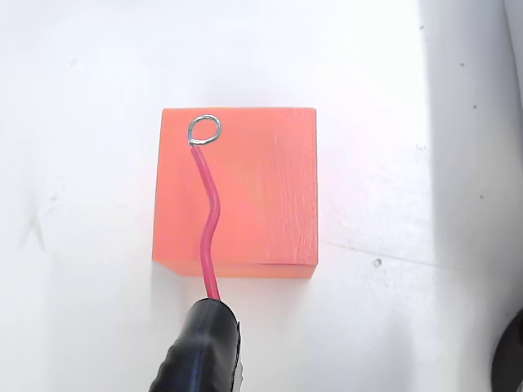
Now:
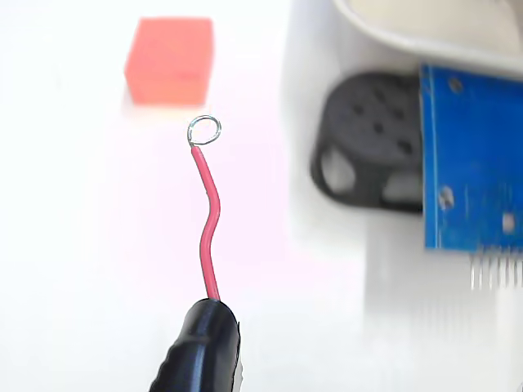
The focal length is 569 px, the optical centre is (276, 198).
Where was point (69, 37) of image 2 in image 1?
[44, 99]
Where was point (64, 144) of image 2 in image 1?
[73, 337]
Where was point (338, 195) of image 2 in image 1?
out of view
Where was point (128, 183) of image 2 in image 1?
out of view
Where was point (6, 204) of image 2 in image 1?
out of view
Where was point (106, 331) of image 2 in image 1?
out of view
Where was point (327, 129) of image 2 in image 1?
out of view
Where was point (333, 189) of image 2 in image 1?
out of view
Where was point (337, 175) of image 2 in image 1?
out of view
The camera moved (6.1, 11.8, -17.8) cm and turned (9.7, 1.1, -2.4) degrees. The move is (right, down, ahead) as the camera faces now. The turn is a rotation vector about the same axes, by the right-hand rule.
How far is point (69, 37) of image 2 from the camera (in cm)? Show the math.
In image 1: (44, 99)
Lens distortion: too large to triangulate
Depth ~ 39.8 cm
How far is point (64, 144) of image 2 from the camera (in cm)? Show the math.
In image 1: (73, 337)
Lens distortion: too large to triangulate
Depth ~ 36.0 cm
